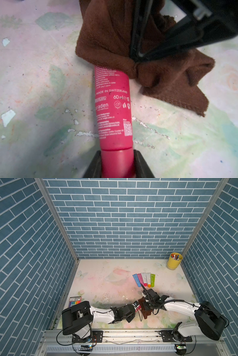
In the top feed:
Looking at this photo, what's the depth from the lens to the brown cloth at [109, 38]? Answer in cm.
8.7

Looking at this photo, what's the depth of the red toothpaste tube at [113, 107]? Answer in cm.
8.3

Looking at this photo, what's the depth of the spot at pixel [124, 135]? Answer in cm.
7.8

